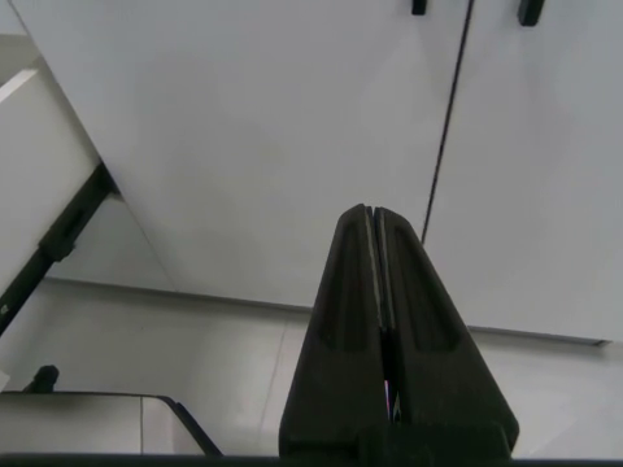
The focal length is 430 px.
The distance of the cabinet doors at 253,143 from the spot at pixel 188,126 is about sixty-seven millimetres.
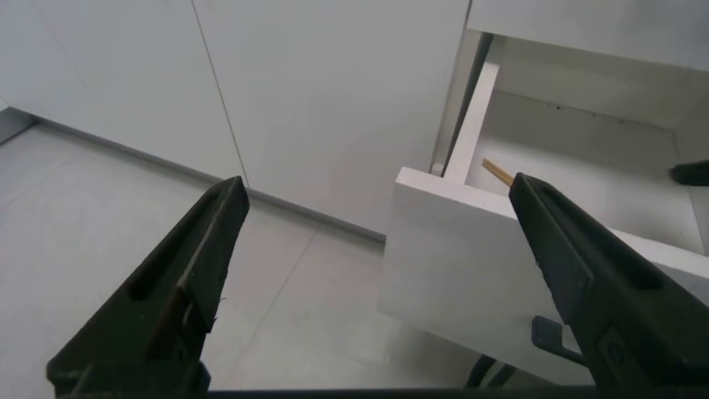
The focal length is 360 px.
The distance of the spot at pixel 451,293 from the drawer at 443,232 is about eighty millimetres.
